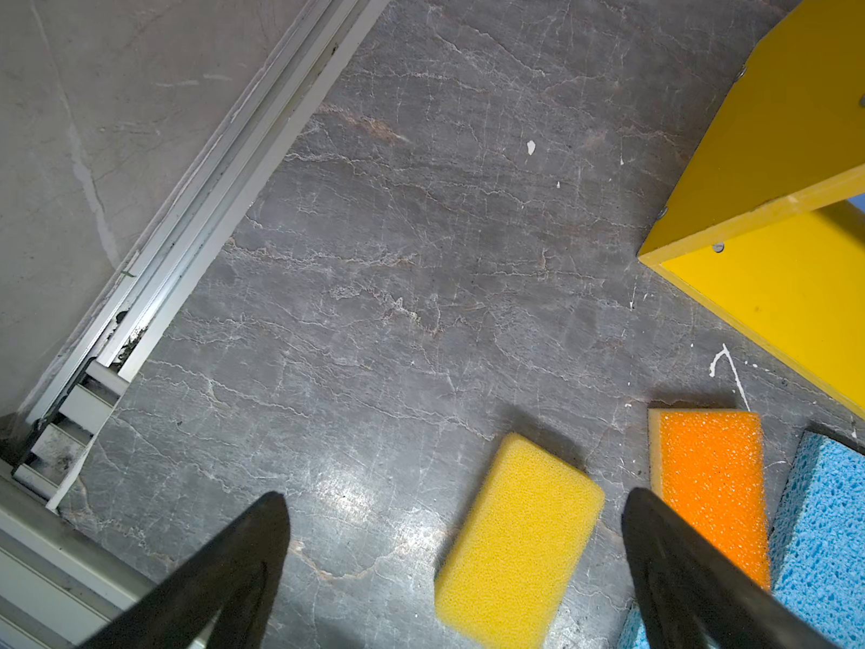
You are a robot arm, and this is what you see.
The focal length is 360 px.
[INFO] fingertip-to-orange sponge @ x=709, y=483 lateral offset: Right: 17.0 cm
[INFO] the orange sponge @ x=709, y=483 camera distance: 24.3 cm
